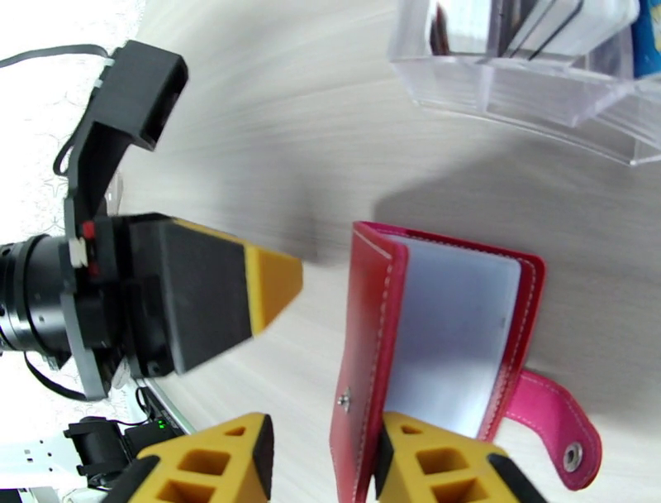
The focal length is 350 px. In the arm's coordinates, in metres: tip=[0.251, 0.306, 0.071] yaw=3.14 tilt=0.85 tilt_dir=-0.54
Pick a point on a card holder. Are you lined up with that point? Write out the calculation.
Card holder: at (446, 332)
Where the gripper would land, going straight down: (356, 417)
Offset right in the picture ≈ 0.010 m
Offset up in the picture ≈ 0.020 m
Picture right, in the arm's axes = (cos(yaw), sin(yaw)) = (cos(3.14), sin(3.14)) = (-1.000, 0.002)
Picture up, in the arm's axes = (-sin(yaw), cos(yaw)) = (-0.002, -1.000)
Move = offset right × picture right + offset up × picture up = 0.010 × (-1.000, 0.002) + 0.020 × (-0.002, -1.000) = (-0.010, -0.020) m
Target = tip + move = (0.251, 0.306) + (-0.010, -0.020) = (0.241, 0.286) m
Distance to move = √((-0.010)² + (-0.020)²) = 0.022 m
Lined up (within 0.02 m)? 0.022 ≥ 0.02, so no
